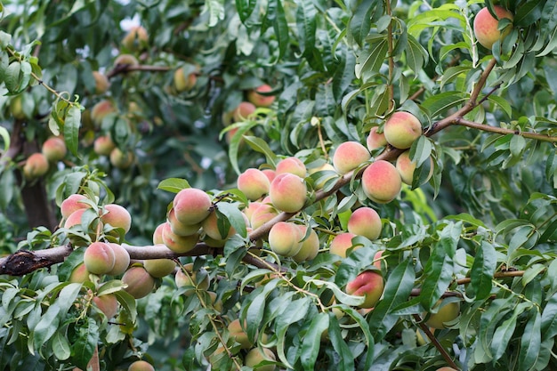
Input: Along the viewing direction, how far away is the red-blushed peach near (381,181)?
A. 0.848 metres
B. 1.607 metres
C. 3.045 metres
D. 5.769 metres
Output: B
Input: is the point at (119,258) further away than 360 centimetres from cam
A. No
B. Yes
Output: A
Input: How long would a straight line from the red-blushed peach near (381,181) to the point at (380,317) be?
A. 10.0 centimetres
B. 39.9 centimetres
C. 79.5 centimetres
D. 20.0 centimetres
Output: D
